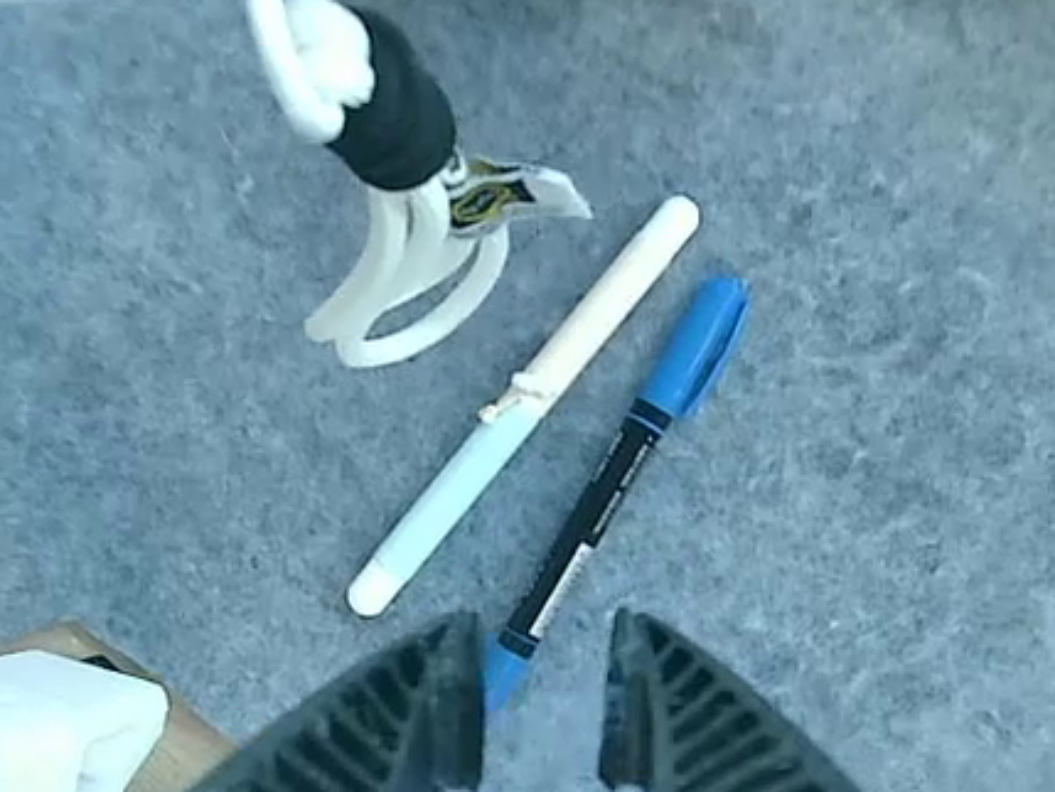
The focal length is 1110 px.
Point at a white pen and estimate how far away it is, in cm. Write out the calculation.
Pixel: (505, 424)
Endpoints: (352, 609), (688, 200)
Apparent span = sqrt((688 - 352)^2 + (609 - 200)^2) = 529 px
True span: about 14.4 cm
Depth = focal length * true span / apparent span = 1110 * 14.4 / 529 = 30.2 cm
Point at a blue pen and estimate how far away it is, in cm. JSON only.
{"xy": [702, 343], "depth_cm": 29.6}
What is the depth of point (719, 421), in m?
0.305
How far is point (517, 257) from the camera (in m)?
0.315
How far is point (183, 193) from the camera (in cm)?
32.6
